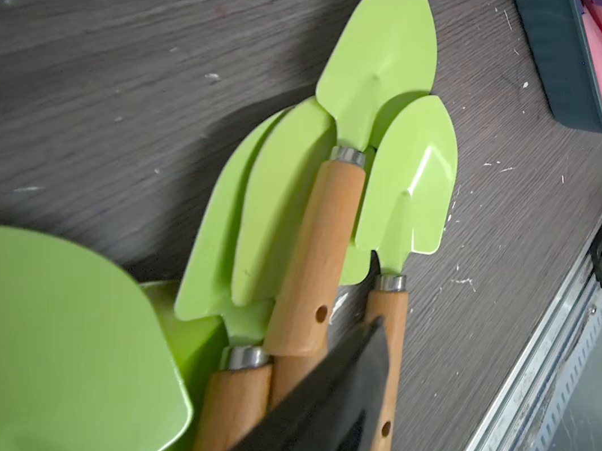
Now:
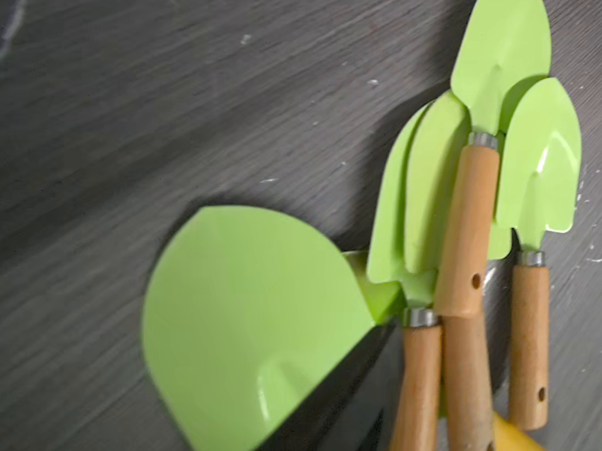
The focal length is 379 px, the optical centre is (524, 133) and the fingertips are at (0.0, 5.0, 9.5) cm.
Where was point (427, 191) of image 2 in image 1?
[272, 209]
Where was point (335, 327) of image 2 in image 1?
[116, 379]
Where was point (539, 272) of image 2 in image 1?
[398, 297]
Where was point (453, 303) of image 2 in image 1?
[290, 341]
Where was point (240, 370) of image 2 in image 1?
out of view
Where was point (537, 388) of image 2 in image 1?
[382, 422]
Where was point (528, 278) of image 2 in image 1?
[384, 304]
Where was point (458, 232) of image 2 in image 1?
[306, 258]
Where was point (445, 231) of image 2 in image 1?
[290, 256]
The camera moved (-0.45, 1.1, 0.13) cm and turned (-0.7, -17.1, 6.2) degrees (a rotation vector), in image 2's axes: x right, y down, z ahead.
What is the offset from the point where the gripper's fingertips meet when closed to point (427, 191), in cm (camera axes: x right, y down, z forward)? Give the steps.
In image 1: (272, 209)
Lens distortion: small
Without the rotation = (272, 209) rotated by (0.7, 17.1, -6.2) degrees = (420, 212)
Disparity in y = 212 - 191 = 21 px
Pixels from centre = 212 - 133 = 79 px
Depth = (focal length * move down - pixels from centre * move ahead) / disparity = (379 * 1.1 - 79 * 0.13) / 21 = (416.9 - 10.27) / 21 = 406.63 / 21 = 19.4 cm
Right of the camera ~ -5.0 cm
Down from the camera ~ 2.8 cm
From the fingertips = (right, down, depth) - fingertips = (-5.0, 2.8, 19.4) - (0.0, 5.0, 9.5) = (-5.0, -2.2, 9.9) cm
Between the fingers? no
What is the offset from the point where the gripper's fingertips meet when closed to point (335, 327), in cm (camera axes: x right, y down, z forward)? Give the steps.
In image 1: (116, 379)
Lens distortion: small
Without the rotation = (116, 379) rotated by (0.7, 17.1, -6.2) degrees = (327, 351)
Disparity in y = 351 - 327 = 24 px
Pixels from centre = 351 - 133 = 218 px
Depth = (focal length * move down - pixels from centre * move ahead) / disparity = (379 * 1.1 - 218 * 0.13) / 24 = (416.9 - 28.34) / 24 = 388.56 / 24 = 16.2 cm
Right of the camera ~ -8.1 cm
Down from the camera ~ 7.8 cm
From the fingertips = (right, down, depth) - fingertips = (-8.1, 7.8, 16.2) - (0.0, 5.0, 9.5) = (-8.1, 2.8, 6.7) cm
Between the fingers? no
